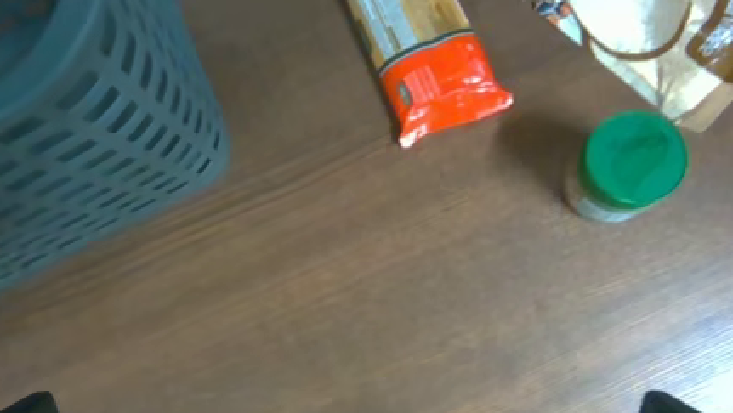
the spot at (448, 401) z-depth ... 0.442 meters
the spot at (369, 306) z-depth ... 0.466 meters
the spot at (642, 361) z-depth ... 0.427 meters
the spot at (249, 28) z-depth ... 0.535 meters
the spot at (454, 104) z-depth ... 0.466 meters
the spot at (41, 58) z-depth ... 0.244 meters
